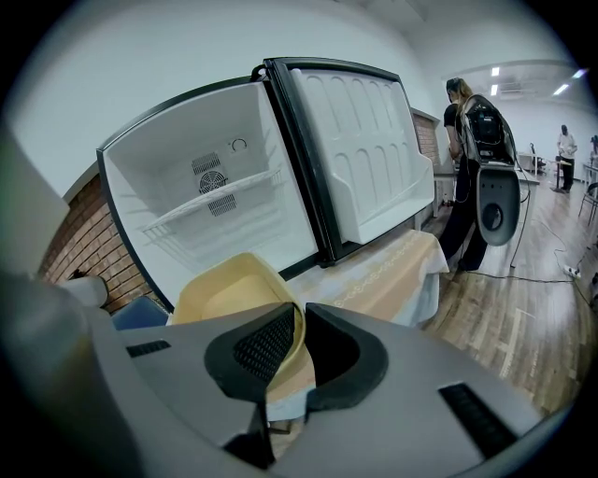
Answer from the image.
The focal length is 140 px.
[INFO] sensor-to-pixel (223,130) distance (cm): 34
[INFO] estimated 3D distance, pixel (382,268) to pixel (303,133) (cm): 33
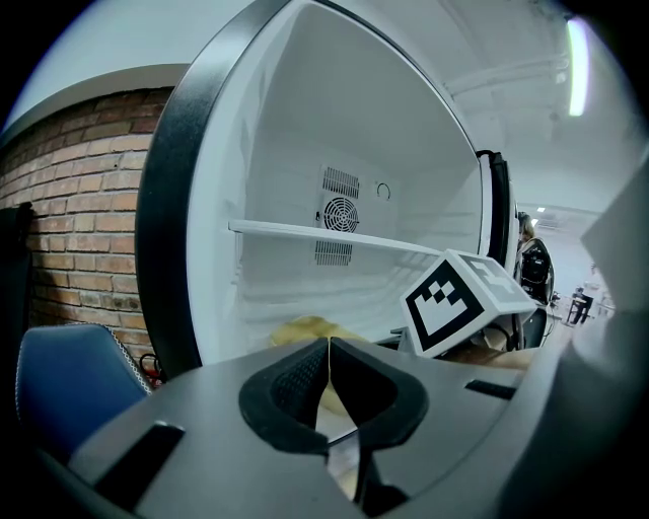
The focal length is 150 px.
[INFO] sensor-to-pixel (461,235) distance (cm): 25
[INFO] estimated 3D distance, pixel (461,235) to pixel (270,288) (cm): 39
